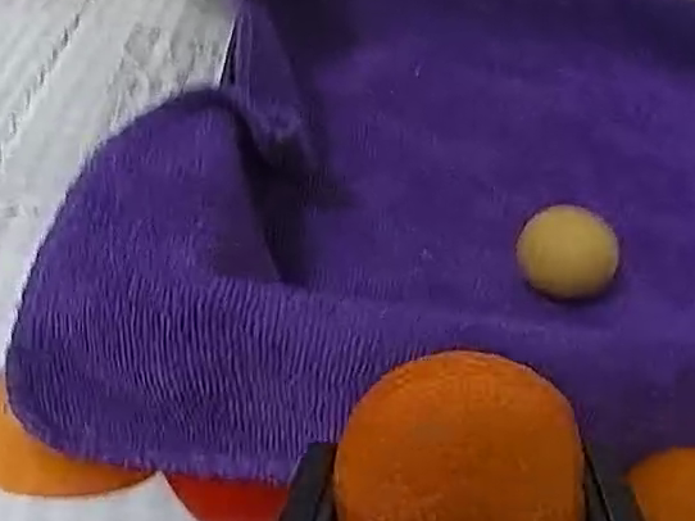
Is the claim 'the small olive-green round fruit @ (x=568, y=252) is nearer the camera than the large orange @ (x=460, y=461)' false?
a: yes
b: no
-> a
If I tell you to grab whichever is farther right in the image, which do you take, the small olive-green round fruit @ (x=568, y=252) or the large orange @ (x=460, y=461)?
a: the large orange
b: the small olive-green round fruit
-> b
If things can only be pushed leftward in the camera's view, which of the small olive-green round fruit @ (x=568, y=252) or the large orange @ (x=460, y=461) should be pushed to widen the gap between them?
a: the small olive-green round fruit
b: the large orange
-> b
